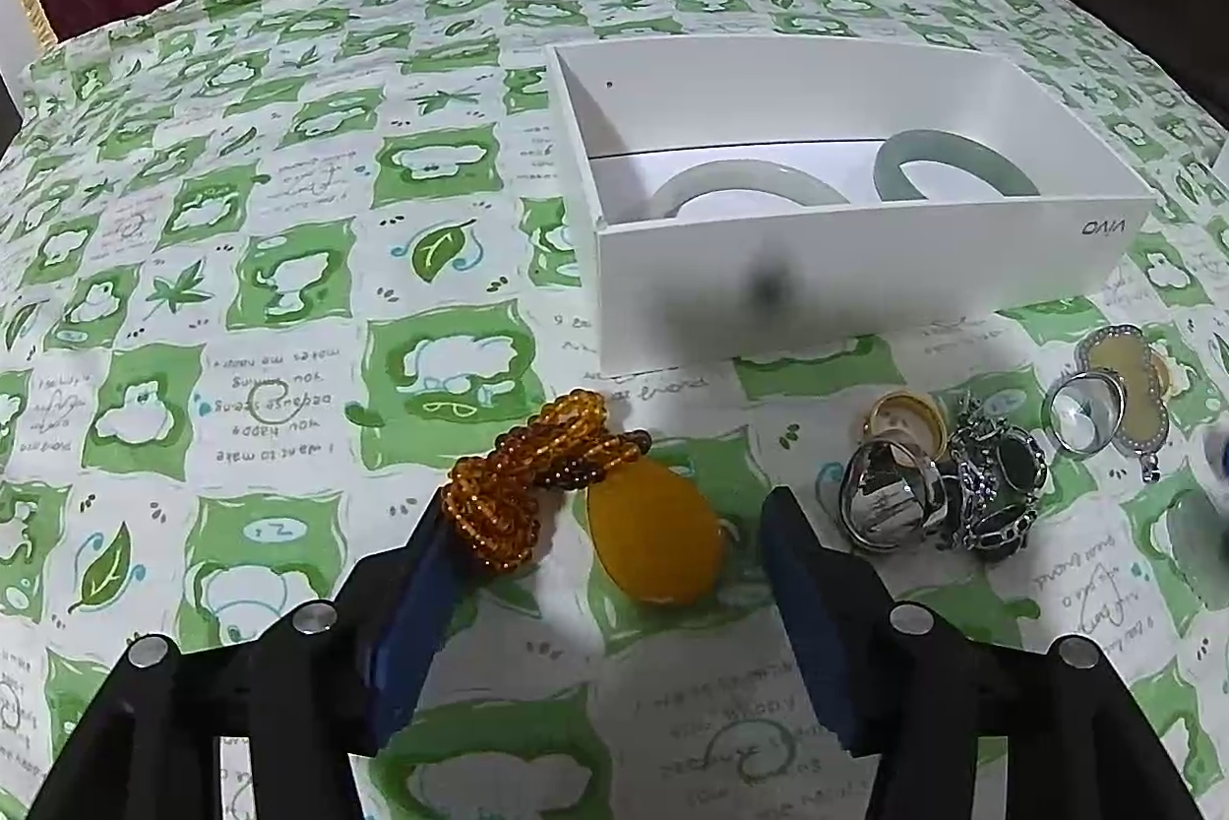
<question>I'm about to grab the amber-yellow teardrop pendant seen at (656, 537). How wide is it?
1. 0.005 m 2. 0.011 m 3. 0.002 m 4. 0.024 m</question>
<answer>4. 0.024 m</answer>
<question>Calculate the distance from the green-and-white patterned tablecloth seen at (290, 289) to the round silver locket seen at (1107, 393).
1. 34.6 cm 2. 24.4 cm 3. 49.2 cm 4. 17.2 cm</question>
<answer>2. 24.4 cm</answer>
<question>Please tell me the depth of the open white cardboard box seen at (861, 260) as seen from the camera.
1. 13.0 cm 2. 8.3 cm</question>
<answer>1. 13.0 cm</answer>
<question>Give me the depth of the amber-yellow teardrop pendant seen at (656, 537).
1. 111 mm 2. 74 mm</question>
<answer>1. 111 mm</answer>
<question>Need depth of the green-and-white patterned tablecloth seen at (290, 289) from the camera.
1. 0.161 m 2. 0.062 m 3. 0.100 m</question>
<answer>1. 0.161 m</answer>
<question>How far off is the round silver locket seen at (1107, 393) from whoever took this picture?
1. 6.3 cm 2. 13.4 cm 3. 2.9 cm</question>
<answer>2. 13.4 cm</answer>
